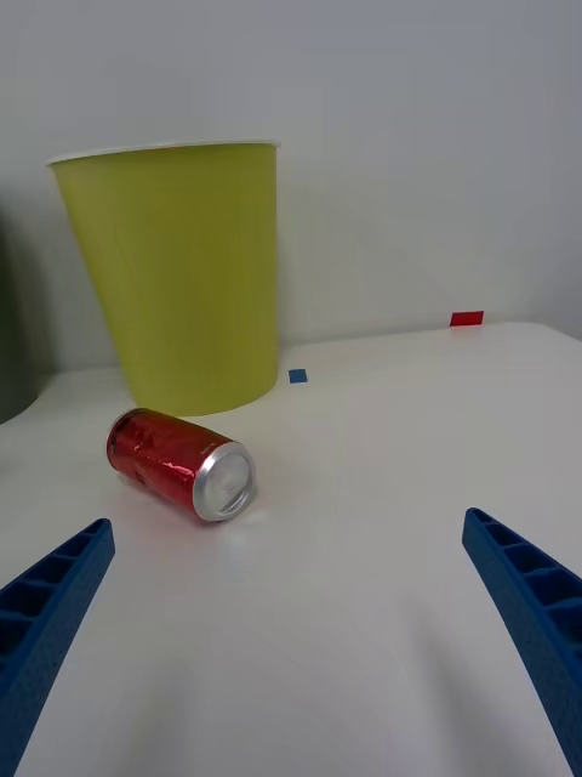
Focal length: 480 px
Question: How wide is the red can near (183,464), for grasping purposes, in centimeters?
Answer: 5.3 centimeters

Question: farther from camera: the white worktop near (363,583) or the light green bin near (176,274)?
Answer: the light green bin

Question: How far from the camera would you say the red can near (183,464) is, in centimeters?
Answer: 29.4 centimeters

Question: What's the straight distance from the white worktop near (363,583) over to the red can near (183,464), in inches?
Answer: 5.0 inches

